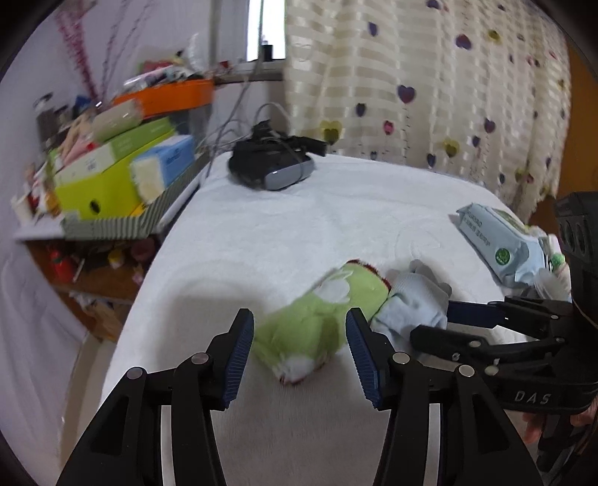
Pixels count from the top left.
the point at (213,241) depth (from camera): 25 centimetres
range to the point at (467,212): 29 centimetres
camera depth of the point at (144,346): 15 centimetres
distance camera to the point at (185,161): 36 centimetres
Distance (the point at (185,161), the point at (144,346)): 34 centimetres
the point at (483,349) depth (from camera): 8 centimetres
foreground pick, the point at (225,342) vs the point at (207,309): the point at (225,342)
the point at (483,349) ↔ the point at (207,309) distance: 20 centimetres
